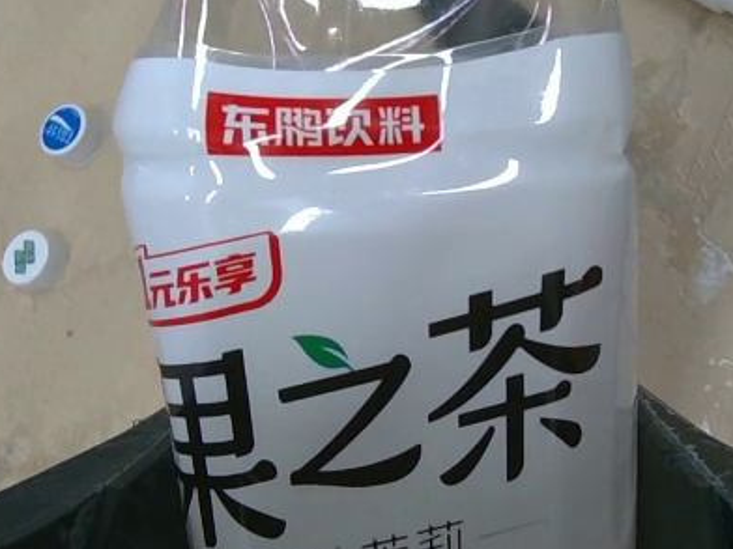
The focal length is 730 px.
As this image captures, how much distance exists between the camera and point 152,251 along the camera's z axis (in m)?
0.09

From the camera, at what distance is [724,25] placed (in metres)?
0.29

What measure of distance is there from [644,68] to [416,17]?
249mm

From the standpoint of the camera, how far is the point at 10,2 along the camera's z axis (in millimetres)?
470

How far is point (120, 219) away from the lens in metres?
0.39

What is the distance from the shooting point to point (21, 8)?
464 millimetres

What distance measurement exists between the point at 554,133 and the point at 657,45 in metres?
0.26

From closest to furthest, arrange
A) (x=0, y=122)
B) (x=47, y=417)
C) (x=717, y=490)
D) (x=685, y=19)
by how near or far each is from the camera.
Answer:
(x=717, y=490), (x=685, y=19), (x=47, y=417), (x=0, y=122)

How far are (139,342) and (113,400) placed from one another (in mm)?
29

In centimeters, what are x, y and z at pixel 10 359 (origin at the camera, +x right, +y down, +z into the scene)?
(-17.7, 4.3, 39.1)

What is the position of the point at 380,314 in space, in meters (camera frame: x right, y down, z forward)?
(0.002, 0.005, 0.087)

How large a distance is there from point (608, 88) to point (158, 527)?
0.271 feet

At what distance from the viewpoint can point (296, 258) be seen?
0.282ft

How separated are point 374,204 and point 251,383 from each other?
0.03 m

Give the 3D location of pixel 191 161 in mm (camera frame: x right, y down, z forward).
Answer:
(-20, -13, 86)

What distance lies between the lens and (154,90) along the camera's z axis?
87mm

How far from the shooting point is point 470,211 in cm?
8.3

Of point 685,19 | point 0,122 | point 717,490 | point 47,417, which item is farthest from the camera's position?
point 0,122

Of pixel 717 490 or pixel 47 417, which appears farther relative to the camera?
pixel 47 417

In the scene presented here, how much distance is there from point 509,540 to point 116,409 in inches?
11.66

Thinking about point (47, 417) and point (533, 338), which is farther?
point (47, 417)

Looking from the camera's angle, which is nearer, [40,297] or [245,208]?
[245,208]

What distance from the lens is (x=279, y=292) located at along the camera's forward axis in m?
0.09
